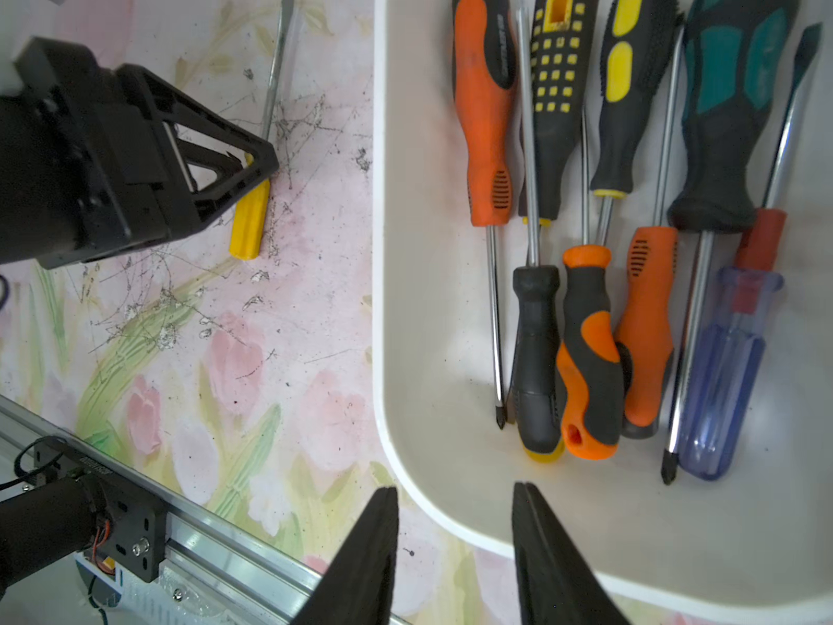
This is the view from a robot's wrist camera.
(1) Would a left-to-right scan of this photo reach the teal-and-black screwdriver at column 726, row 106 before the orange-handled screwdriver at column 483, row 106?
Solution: No.
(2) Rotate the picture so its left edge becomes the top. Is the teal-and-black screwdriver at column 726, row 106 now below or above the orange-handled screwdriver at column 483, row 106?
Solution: Below.
